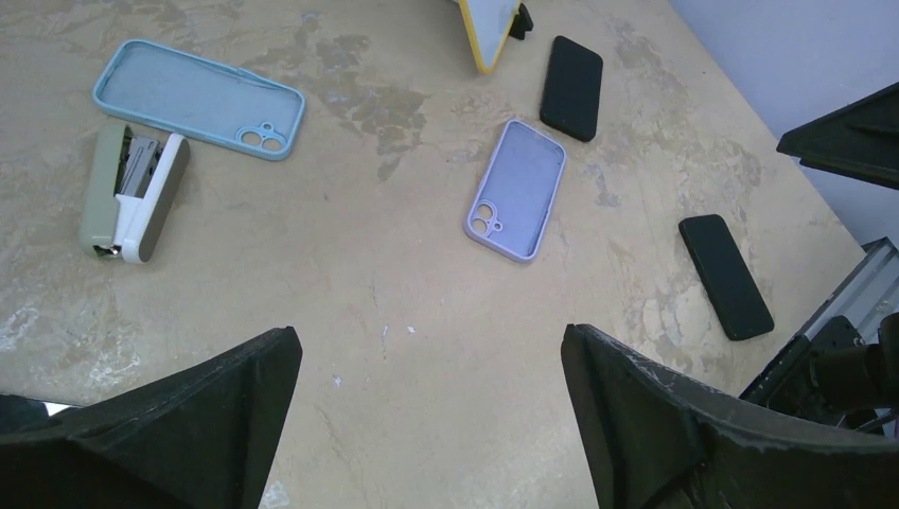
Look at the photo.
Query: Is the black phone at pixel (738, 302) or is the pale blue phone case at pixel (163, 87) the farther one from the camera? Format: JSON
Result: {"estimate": "black phone"}
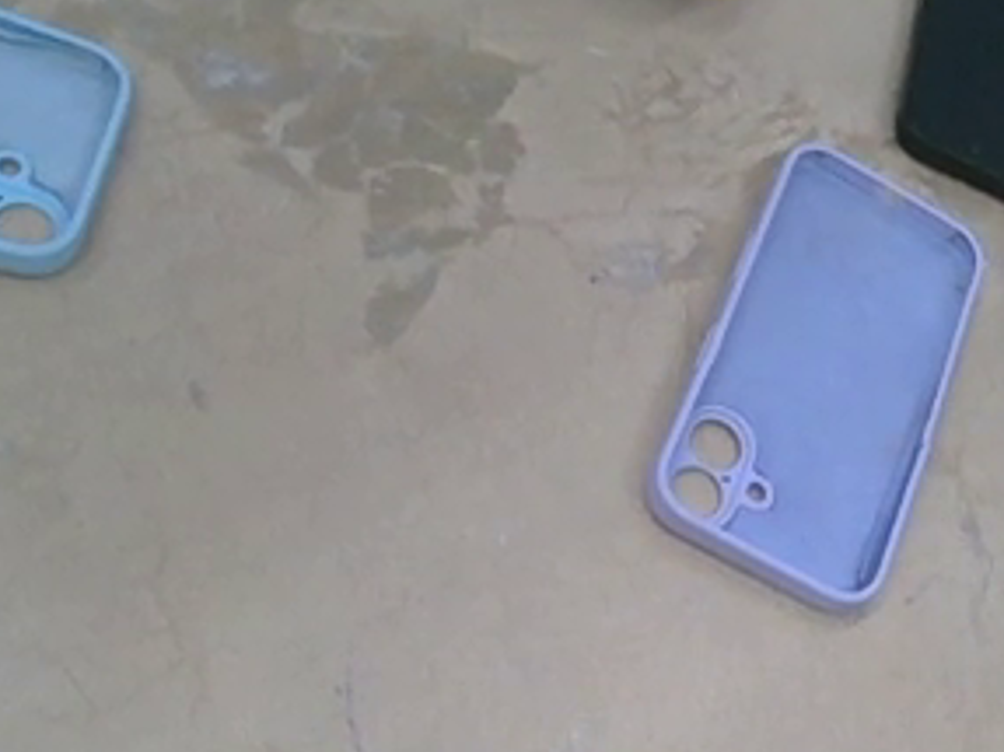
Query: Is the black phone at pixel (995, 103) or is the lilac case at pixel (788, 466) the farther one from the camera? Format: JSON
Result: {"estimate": "black phone"}
